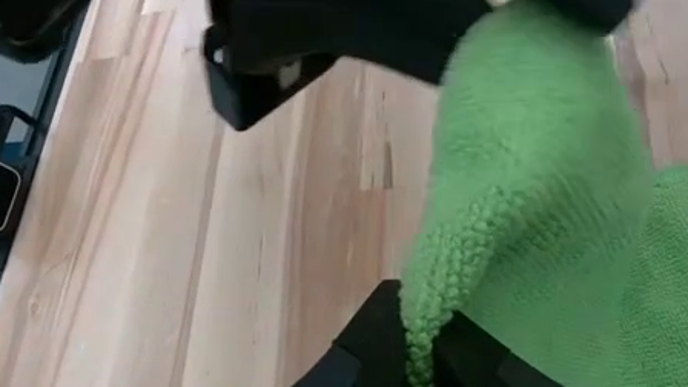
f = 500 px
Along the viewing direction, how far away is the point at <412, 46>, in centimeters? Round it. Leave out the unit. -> 12
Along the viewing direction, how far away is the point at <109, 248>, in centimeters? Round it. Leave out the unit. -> 30
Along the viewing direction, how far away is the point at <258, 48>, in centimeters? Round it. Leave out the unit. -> 13
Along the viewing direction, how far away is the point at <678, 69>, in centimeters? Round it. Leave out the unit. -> 24
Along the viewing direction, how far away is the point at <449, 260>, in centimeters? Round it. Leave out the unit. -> 8
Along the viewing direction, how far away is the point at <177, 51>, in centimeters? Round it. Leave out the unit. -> 35
